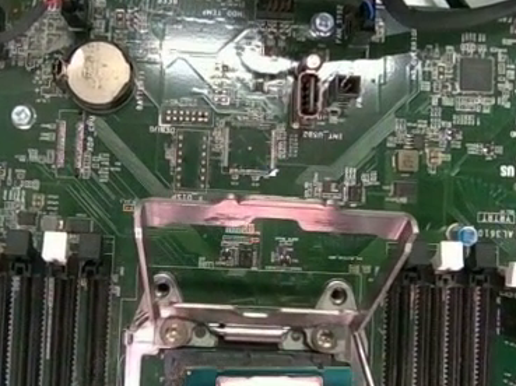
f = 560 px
<question>In the picture, would the socket be moved right or left to get to the round coin battery?</question>
<answer>left</answer>
<question>In the image, going from the round coin battery to the socket, is the direction up or down?</question>
<answer>down</answer>
<question>Would the robot find the round coin battery narrow enough for its fingers, which open to 0.4 inches?</question>
<answer>no</answer>
